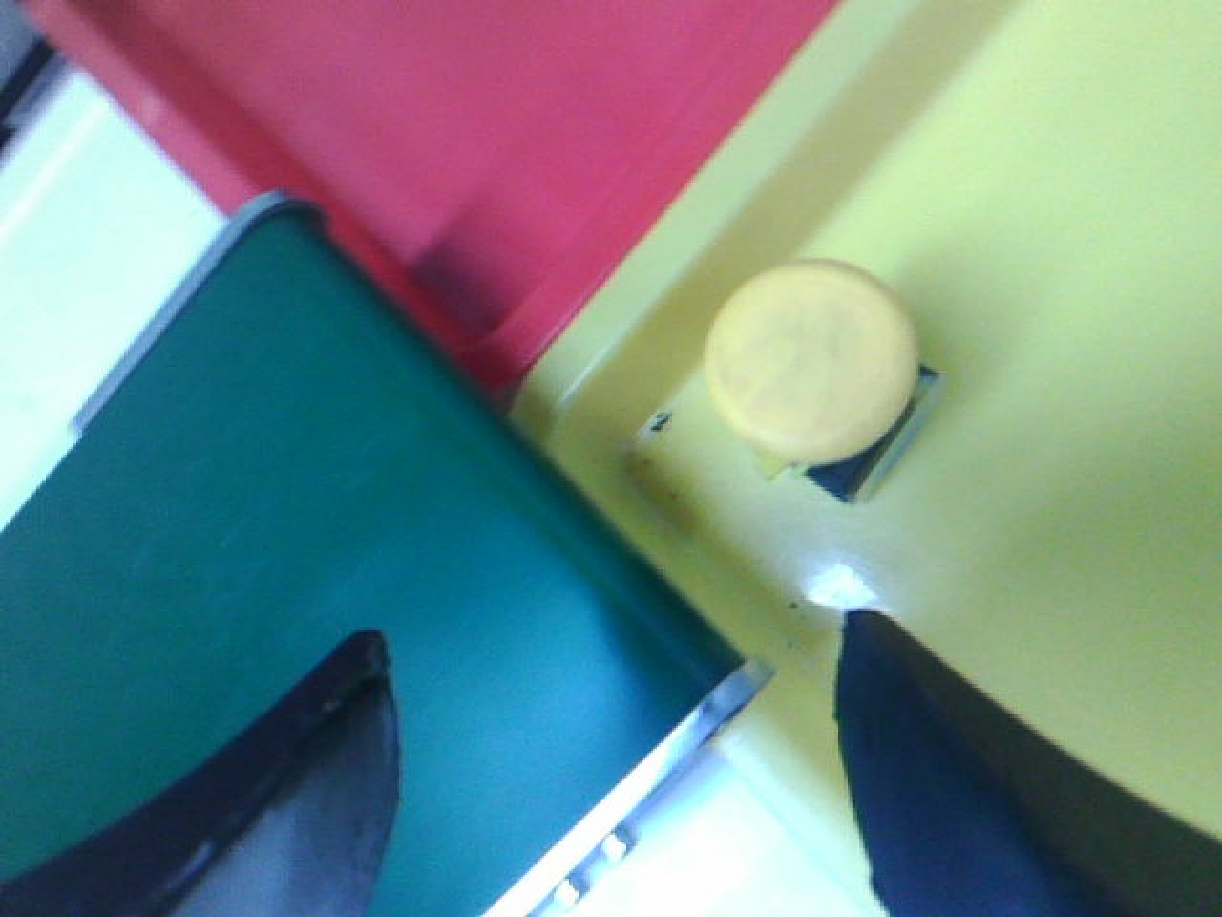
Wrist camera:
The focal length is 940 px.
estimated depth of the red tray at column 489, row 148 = 28.5 cm.
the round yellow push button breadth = 3.6 cm.
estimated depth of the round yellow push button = 16.9 cm.
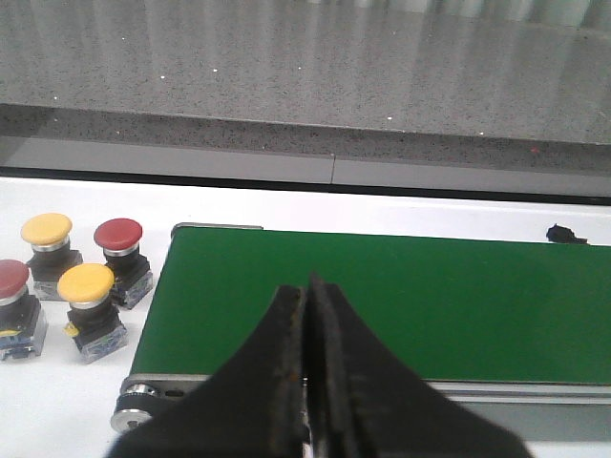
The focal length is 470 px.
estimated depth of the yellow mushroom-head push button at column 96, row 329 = 36.5 cm.
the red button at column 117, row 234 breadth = 3.8 cm.
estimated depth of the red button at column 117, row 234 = 39.2 cm.
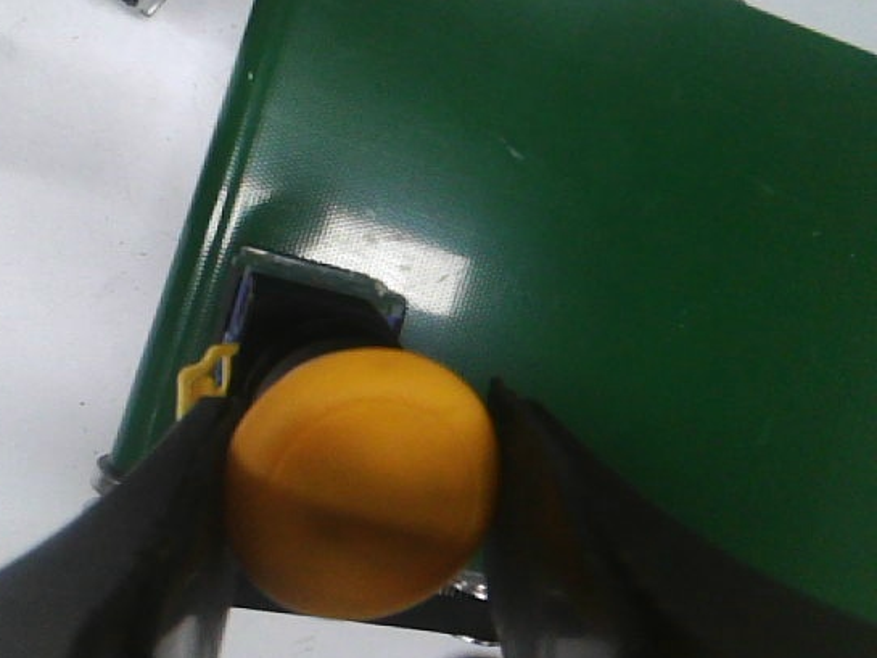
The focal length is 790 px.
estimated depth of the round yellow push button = 10.4 cm.
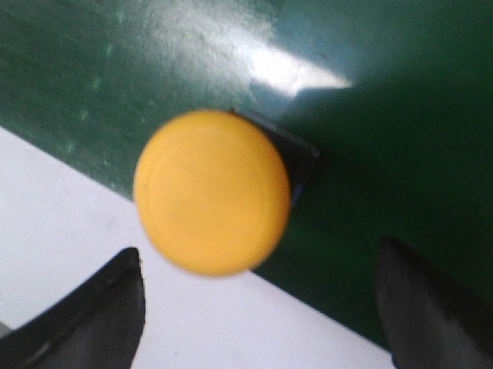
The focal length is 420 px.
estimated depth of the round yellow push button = 11.1 cm.
